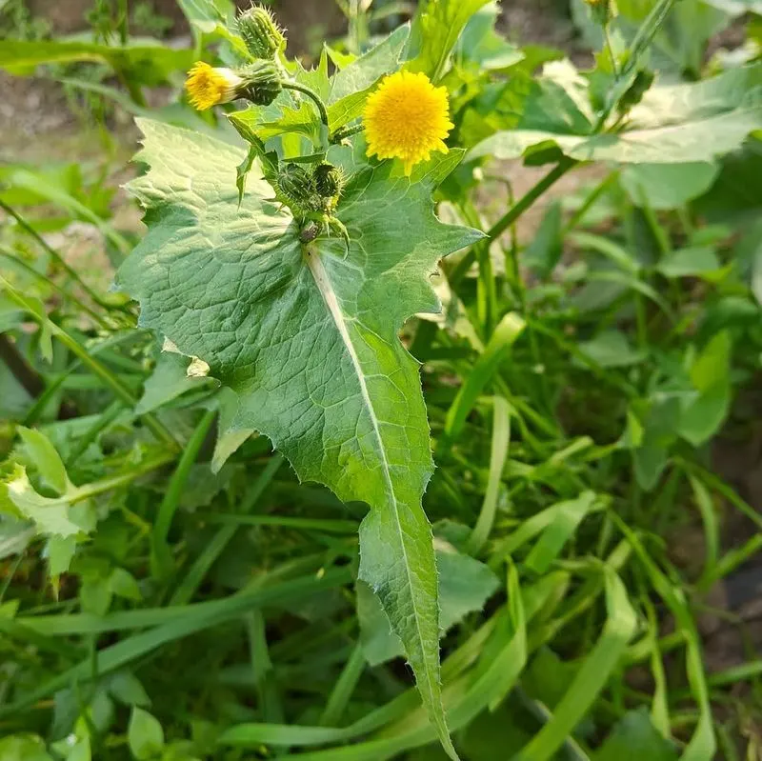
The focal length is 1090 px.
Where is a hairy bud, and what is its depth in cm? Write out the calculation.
Pixel: (261, 82)
Opposite edges: (257, 61), (266, 105)
Span in pixels = √((266 − 257)² + (105 − 61)²) = 45 px
True span ≈ 1.1 cm
Depth = focal length × true span / span in pixels = 1090 × 1.1 / 45 = 26.6 cm
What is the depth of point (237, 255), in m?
0.29
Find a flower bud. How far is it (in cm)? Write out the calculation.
Pixel: (211, 86)
Opposite edges: (185, 86), (241, 85)
Span in pixels = √((241 − 185)² + (86 − 85)²) = 56 px
True span ≈ 1.4 cm
Depth = focal length × true span / span in pixels = 1090 × 1.4 / 56 = 27.2 cm
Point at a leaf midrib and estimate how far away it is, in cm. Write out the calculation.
Pixel: (366, 395)
Opposite edges: (312, 247), (434, 704)
Span in pixels = √((434 − 312)² + (704 − 247)²) = 473 px
True span ≈ 12.6 cm
Depth = focal length × true span / span in pixels = 1090 × 12.6 / 473 = 29.0 cm
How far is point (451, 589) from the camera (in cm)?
33.9
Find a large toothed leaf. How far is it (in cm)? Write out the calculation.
Pixel: (309, 341)
Opposite edges: (204, 136), (451, 750)
Span in pixels = √((451 − 204)² + (750 − 136)²) = 662 px
True span ≈ 17.3 cm
Depth = focal length × true span / span in pixels = 1090 × 17.3 / 662 = 28.5 cm
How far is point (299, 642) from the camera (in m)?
0.38
